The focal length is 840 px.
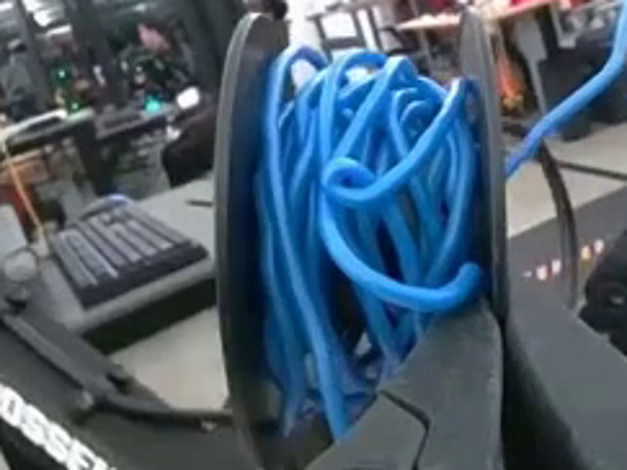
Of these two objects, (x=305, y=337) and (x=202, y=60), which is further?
(x=202, y=60)

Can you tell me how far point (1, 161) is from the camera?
349.3cm

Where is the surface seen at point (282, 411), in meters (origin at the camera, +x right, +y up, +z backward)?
(-0.004, -0.026, -0.126)

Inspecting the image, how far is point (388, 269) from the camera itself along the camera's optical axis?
116 mm

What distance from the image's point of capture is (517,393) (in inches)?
3.26

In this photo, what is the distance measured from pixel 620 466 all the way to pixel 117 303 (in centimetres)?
102.1

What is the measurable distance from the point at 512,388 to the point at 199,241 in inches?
41.22

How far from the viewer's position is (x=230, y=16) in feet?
1.91

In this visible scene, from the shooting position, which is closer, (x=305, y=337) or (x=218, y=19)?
(x=305, y=337)

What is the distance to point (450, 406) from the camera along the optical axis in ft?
0.23

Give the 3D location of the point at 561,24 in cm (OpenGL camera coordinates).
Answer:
(142.0, 120.5, -460.1)

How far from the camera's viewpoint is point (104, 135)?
3.58 metres

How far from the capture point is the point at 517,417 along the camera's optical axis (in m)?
0.08

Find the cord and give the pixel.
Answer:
[359,210]

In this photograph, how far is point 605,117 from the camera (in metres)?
4.45

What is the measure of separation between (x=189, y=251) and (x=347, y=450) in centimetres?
103.1

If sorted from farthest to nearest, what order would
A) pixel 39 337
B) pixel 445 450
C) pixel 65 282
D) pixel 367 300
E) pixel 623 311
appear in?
1. pixel 65 282
2. pixel 623 311
3. pixel 39 337
4. pixel 367 300
5. pixel 445 450
